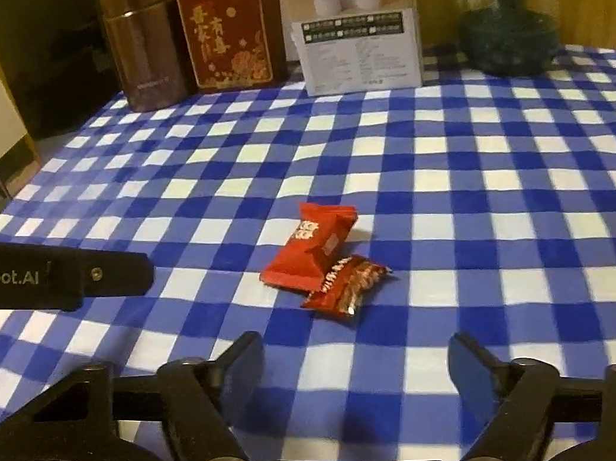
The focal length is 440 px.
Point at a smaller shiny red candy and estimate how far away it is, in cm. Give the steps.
Pixel: (348, 283)
Edges: (327, 272), (362, 301)
Apparent span = sqrt((362 - 327)**2 + (301 - 272)**2) = 45 px
True span ~ 2.7 cm
Depth = focal length * true span / apparent span = 440 * 2.7 / 45 = 26.4 cm
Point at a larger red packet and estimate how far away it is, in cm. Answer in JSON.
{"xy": [309, 247], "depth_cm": 26.2}
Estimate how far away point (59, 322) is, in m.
0.259
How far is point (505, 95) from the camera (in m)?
0.437
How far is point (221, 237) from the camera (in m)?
0.315
